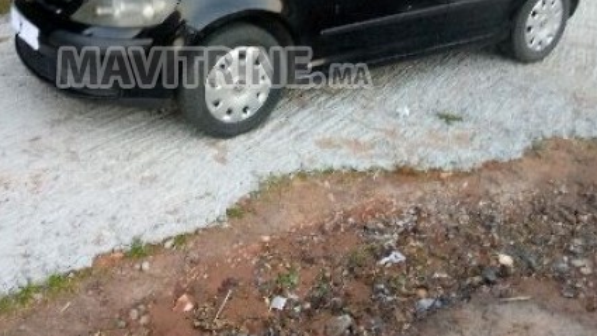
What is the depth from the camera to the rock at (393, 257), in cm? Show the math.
Opposite edges: (377, 263), (405, 256)
Actual span across the view ≈ 12.7 cm
Apparent span = √((405 − 377)² + (263 − 256)²) = 29 px
Focal length ≈ 720 px
Distance = focal length × actual span ÷ apparent span = 720 × 12.7 ÷ 29 = 315.3 cm
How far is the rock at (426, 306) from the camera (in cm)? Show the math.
Opposite edges: (415, 311), (439, 300)
Actual span across the view ≈ 10.9 cm
Apparent span = √((439 − 415)² + (311 − 300)²) = 26 px
Distance = focal length × actual span ÷ apparent span = 720 × 10.9 ÷ 26 = 301.8 cm
